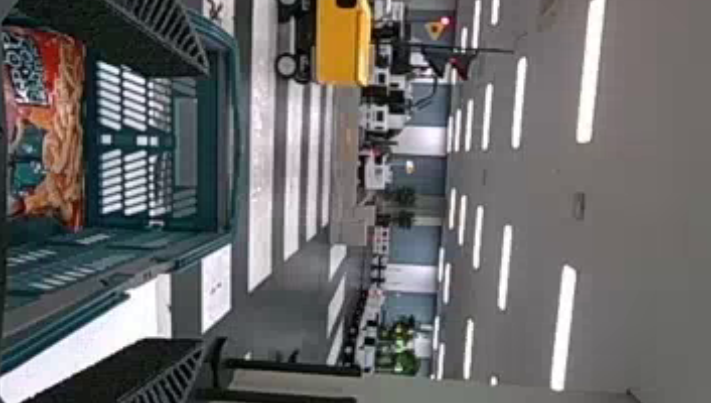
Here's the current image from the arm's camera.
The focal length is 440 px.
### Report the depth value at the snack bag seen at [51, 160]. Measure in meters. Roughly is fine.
Estimated at 0.3 m.

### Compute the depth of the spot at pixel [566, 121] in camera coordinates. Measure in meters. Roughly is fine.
4.3 m, roughly.

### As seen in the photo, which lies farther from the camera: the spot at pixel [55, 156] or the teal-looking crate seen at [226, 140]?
The teal-looking crate seen at [226, 140] is further.

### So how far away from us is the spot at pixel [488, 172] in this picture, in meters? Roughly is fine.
I'd estimate 8.0 m.

